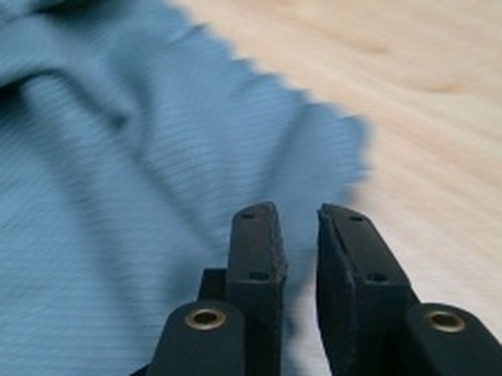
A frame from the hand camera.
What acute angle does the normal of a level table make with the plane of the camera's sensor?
56°
